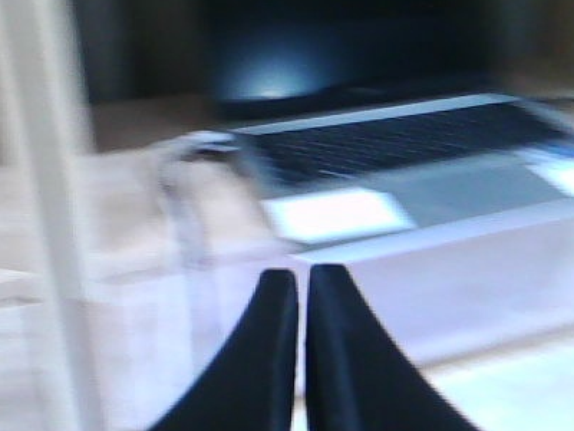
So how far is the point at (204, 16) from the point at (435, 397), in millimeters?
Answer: About 617 mm.
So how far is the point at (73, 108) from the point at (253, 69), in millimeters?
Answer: About 273 mm.
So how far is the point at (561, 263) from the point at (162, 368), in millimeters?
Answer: About 321 mm.
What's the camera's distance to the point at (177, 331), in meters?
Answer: Roughly 0.496 m.
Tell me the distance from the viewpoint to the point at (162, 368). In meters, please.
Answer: About 0.503 m.
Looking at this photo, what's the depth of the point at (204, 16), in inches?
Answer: 25.8 in.
